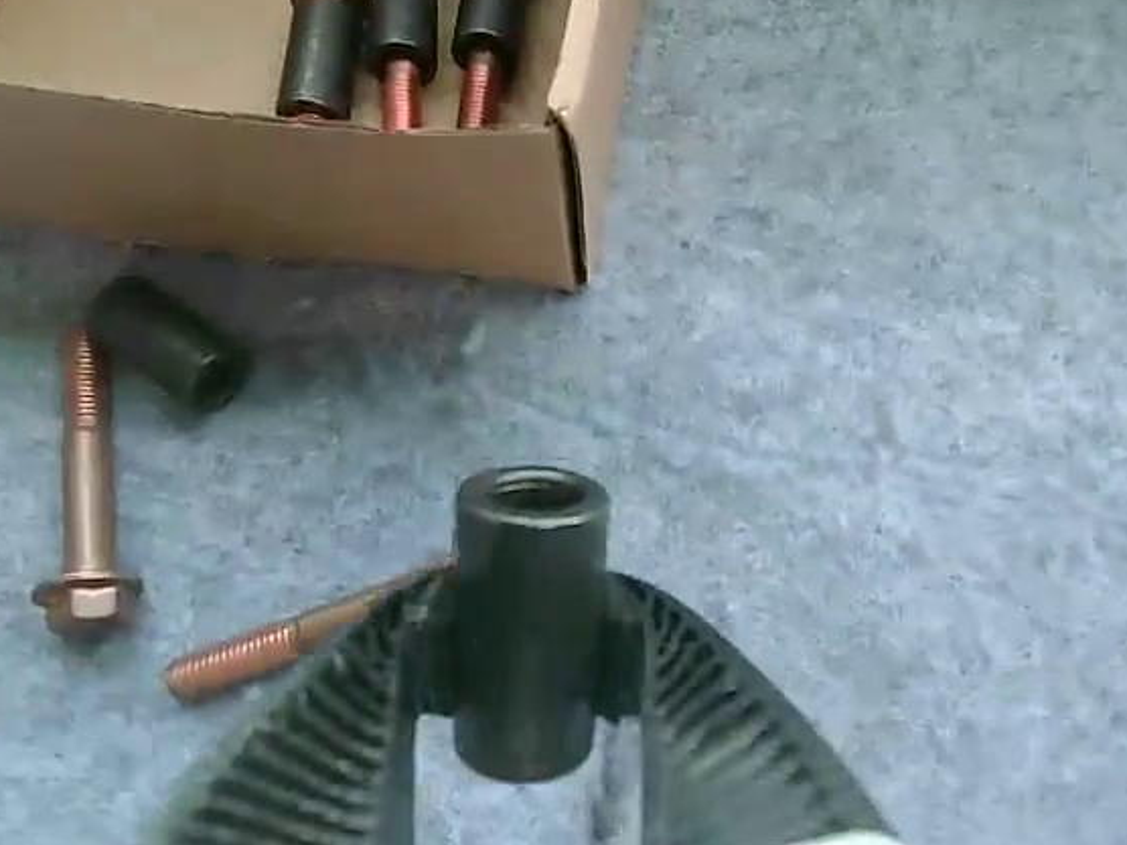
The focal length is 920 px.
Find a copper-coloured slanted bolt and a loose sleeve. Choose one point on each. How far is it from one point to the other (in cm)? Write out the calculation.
Copper-coloured slanted bolt: at (280, 643), depth ≈ 19.2 cm
Loose sleeve: at (167, 343), depth ≈ 20.6 cm
Offset in the image plane ≈ 7.0 cm
Depth offset = 20.6 − 19.2 = 1.4 cm
Distance = √(offset in the image plane² + depth offset²) = √(7.0² + 1.4²) = 7.1 cm
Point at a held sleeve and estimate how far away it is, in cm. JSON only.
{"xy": [526, 552], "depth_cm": 10.9}
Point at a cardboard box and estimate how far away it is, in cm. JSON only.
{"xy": [280, 193], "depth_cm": 19.4}
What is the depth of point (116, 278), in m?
0.231
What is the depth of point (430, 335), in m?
0.223
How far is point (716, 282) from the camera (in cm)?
22.6
